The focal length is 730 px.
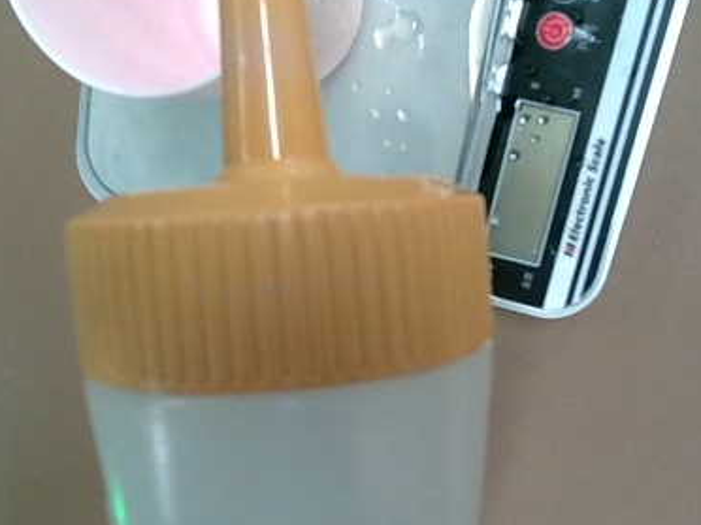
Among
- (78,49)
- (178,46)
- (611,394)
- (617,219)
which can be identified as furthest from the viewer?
(611,394)

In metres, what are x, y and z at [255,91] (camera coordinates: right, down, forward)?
(-0.011, -0.020, 0.088)

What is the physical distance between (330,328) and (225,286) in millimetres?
11

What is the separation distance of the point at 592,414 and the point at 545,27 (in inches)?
5.76

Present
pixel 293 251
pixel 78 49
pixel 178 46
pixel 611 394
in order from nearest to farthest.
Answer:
1. pixel 293 251
2. pixel 78 49
3. pixel 178 46
4. pixel 611 394

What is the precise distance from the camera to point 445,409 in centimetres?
23.7

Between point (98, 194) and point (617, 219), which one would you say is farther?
point (98, 194)

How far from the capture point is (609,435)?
27.9 centimetres

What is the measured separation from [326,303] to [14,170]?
31.0 centimetres

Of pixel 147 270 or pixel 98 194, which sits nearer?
pixel 147 270

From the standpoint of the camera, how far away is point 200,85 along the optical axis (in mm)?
176

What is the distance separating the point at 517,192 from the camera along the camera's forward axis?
0.845ft

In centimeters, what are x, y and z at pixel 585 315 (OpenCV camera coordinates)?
(9.1, 2.0, 27.6)

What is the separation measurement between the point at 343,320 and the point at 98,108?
0.237 m

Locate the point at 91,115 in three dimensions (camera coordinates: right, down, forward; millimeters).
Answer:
(-94, -53, 283)

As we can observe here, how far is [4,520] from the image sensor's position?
0.374 metres

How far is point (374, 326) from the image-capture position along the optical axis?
0.237 feet

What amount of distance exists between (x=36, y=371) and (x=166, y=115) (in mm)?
155

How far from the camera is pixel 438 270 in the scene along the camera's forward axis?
0.253 ft

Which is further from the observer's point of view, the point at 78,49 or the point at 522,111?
the point at 522,111

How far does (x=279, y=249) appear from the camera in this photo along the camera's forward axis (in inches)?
2.73

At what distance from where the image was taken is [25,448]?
36.3 cm

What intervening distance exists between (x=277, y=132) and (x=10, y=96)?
0.291 m
